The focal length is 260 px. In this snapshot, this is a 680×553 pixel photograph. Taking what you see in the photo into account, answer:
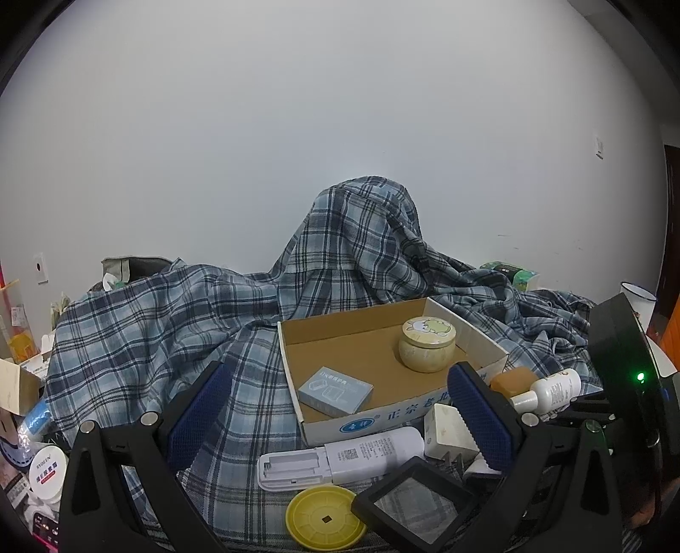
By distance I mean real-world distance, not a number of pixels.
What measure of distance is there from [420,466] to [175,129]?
657mm

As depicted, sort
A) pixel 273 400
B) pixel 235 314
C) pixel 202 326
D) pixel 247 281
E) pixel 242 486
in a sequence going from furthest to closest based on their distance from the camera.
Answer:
1. pixel 247 281
2. pixel 235 314
3. pixel 202 326
4. pixel 273 400
5. pixel 242 486

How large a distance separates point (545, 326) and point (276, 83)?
2.145 ft

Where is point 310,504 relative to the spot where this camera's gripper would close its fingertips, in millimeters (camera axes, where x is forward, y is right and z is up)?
(10, -21, -124)

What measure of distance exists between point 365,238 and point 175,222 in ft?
1.288

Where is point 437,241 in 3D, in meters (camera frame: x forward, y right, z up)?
(0.581, 0.231, 0.107)

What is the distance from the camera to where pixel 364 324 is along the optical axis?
0.382 m

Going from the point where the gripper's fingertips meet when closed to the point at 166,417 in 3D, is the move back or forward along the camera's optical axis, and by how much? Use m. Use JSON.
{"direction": "back", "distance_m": 0.068}

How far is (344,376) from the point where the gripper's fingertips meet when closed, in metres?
0.150

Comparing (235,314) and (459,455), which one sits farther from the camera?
(235,314)

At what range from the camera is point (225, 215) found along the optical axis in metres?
0.476

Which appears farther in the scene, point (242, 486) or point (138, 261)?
point (138, 261)

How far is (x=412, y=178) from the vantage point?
0.522 meters

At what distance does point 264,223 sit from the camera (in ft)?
1.635

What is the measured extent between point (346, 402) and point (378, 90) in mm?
574

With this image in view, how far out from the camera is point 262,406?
24.8cm

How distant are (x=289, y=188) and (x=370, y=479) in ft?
1.599

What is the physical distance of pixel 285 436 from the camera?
0.699 ft

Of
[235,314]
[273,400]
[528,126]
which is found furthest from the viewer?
[528,126]

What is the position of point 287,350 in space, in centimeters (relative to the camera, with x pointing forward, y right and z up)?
(34.2, -7.0, -8.6)

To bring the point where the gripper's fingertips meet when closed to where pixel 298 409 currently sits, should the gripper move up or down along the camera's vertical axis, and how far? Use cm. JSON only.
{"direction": "down", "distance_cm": 6.6}

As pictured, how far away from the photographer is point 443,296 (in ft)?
1.420

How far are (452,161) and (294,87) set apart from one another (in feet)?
1.270

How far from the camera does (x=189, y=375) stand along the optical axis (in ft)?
0.883

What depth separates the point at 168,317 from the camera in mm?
313

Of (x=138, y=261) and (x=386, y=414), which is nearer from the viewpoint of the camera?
(x=386, y=414)

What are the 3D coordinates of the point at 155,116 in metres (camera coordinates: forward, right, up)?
(0.365, -0.397, 0.367)
